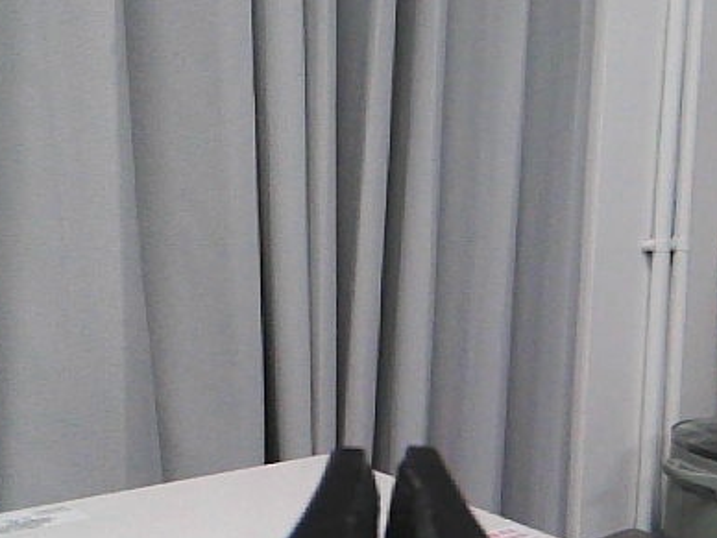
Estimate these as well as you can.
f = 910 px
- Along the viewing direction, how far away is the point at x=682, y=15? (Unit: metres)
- Roughly 1.034 meters
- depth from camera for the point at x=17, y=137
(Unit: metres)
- Roughly 0.604 meters
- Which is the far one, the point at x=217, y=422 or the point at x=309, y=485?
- The point at x=217, y=422
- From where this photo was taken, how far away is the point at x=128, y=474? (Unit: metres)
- Roughly 0.659 meters
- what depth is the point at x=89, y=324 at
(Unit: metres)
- Roughly 0.634 meters
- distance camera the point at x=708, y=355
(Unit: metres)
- Roughly 1.131 meters
